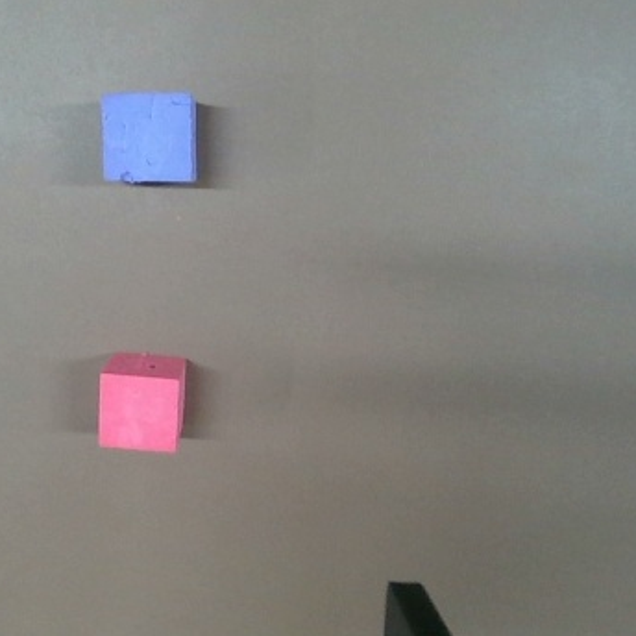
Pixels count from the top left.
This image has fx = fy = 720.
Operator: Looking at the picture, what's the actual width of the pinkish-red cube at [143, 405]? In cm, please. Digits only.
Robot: 6.4
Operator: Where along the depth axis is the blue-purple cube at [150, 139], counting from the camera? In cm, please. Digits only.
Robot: 49.3
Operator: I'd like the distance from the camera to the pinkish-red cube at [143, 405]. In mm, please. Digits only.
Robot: 542
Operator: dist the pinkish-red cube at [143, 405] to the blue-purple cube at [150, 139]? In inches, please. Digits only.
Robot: 7.6
